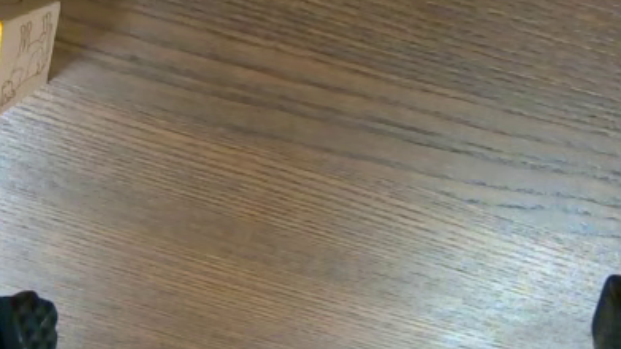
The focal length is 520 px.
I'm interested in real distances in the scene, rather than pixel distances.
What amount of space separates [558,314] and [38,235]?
7.69 inches

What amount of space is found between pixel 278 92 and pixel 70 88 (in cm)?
6.6

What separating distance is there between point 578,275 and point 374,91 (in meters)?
0.103

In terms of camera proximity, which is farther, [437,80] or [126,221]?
[126,221]

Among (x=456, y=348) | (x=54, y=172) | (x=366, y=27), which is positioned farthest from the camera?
(x=456, y=348)

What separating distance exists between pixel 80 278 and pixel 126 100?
80mm

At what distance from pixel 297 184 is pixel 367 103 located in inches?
1.46

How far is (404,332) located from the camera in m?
0.205

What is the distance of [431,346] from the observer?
0.208 metres

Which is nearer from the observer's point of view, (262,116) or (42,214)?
(262,116)

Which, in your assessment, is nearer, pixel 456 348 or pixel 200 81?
pixel 200 81

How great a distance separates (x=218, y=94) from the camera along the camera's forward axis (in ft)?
0.524

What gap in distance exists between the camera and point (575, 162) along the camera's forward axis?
0.542 ft

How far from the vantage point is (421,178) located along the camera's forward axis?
0.171 m

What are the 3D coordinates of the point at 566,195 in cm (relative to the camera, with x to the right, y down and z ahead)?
(8.5, 0.7, 17.1)

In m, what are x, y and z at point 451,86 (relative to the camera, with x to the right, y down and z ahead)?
(0.043, -0.027, 0.155)

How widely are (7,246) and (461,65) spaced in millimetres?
175

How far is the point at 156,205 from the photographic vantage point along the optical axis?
0.596 feet

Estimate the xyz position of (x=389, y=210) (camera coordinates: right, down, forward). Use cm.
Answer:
(2.7, 1.2, 17.8)

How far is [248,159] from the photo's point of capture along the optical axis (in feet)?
0.560

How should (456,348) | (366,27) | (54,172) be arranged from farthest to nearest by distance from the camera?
(456,348) → (54,172) → (366,27)

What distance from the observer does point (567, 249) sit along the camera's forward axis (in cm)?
18.2

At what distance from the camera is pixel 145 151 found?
6.74 inches
